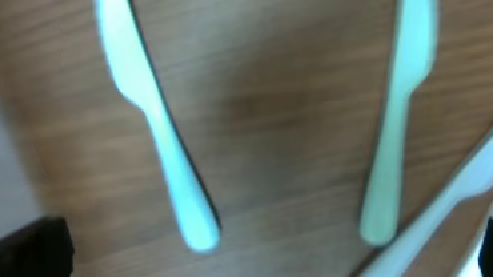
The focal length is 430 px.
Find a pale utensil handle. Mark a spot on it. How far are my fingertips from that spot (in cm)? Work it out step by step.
Where the fingertips would meet: pixel (268, 242), depth: about 9.5 cm
Pale utensil handle: pixel (191, 207), depth: about 27.3 cm
Ahead = object depth - fingertip depth = 27.3 - 9.5 = 17.8 cm
Right of the fingertips: about -4.9 cm
Down from the fingertips: about 4.3 cm
Straight-line distance = sqrt(ahead^2 + right^2 + down^2) = sqrt(17.8^2 + (-4.9)^2 + 4.3^2) = 19.0 cm
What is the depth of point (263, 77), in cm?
26.1
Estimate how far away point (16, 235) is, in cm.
8.1
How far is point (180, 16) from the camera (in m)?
0.26
